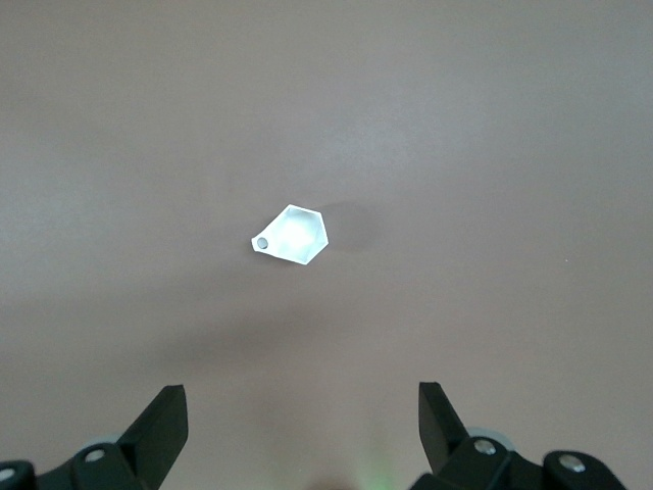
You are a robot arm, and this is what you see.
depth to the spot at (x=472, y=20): 60.6 cm
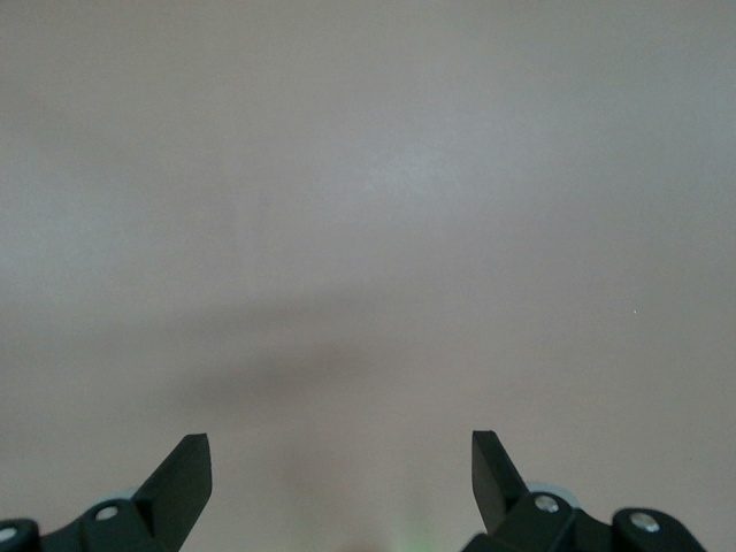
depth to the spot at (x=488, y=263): 65.9 cm
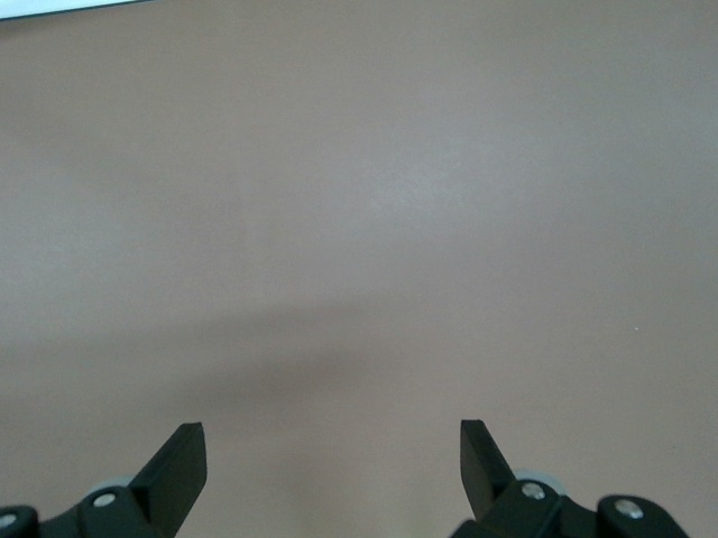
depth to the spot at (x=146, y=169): 65.7 cm
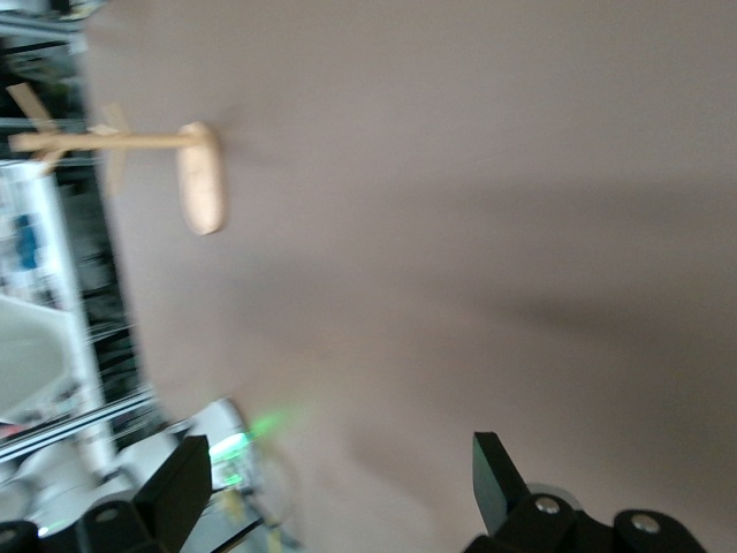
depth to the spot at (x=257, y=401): 95.9 cm
